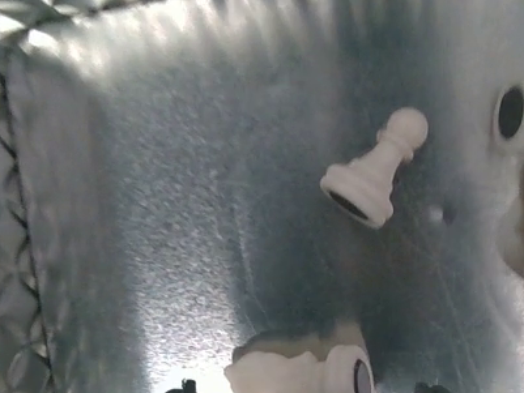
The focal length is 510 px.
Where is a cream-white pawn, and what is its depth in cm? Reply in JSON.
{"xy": [358, 186], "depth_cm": 10.0}
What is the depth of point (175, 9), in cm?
11.5
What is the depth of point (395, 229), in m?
0.112
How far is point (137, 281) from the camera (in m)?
0.123
